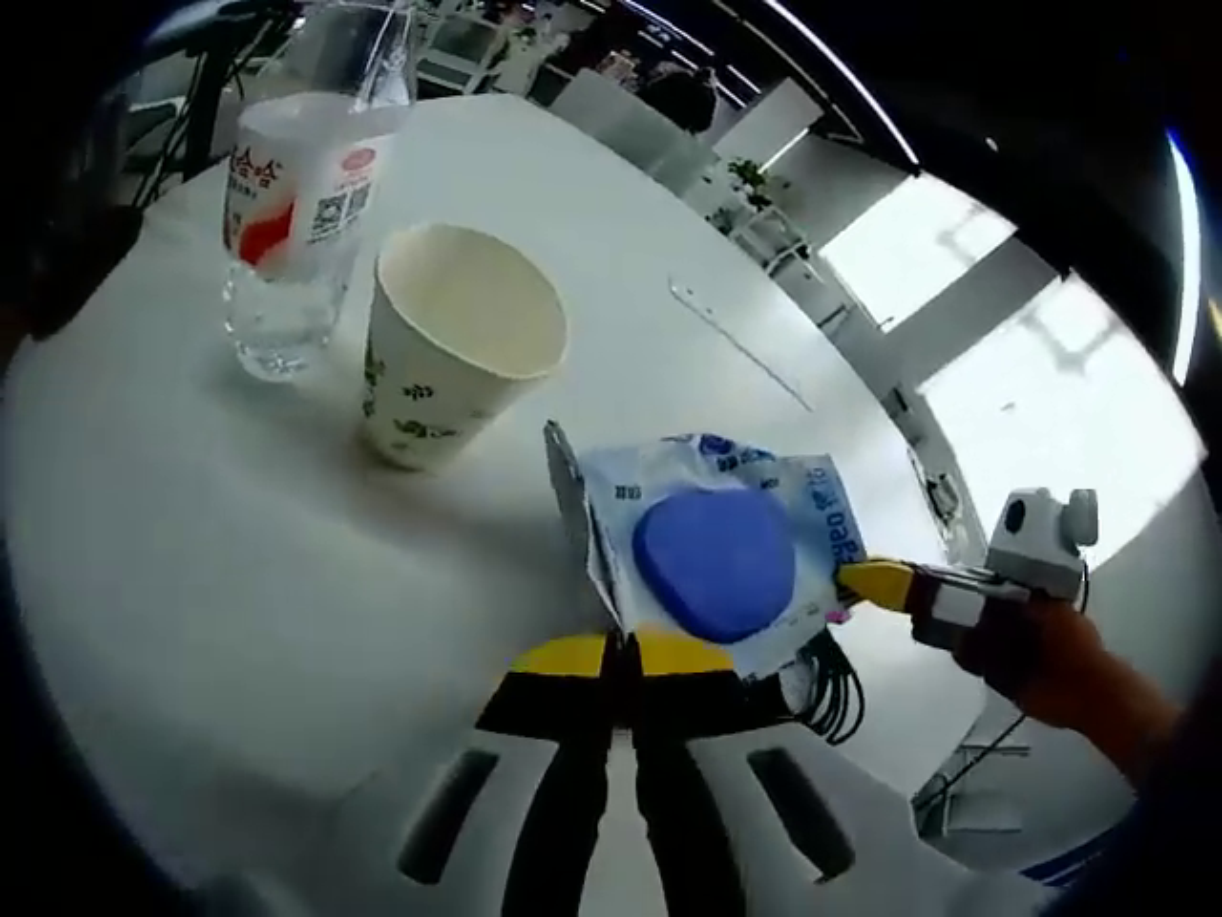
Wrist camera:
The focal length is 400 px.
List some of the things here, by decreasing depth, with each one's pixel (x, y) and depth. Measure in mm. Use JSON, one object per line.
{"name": "white chair", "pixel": [770, 237], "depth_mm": 2920}
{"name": "green potted plant", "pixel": [749, 176], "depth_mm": 2857}
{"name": "black cable", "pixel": [835, 702], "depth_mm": 233}
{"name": "blue oval object", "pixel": [722, 564], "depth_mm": 176}
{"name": "paper cup", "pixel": [463, 325], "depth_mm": 143}

